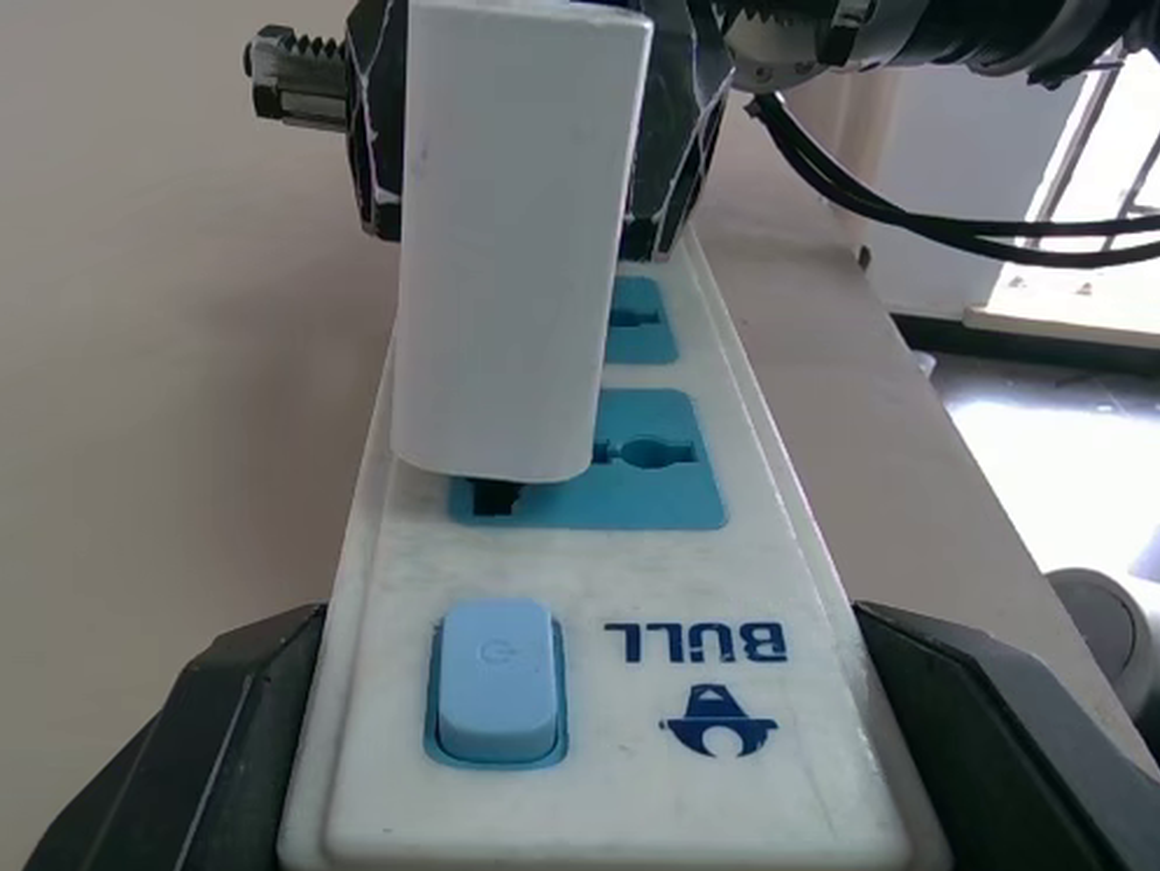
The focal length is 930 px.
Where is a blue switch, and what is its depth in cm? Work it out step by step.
Position in the image: (498, 664)
Edge pixels: (432, 683), (561, 683)
Apparent size = 561 - 432 = 129 px
Actual size ≈ 1.2 cm
Distance from the camera = focal length · actual size / apparent size = 930 · 1.2 / 129 = 8.7 cm
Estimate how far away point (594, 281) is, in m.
0.090
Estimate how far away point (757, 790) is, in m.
0.079
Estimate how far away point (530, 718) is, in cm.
8.1
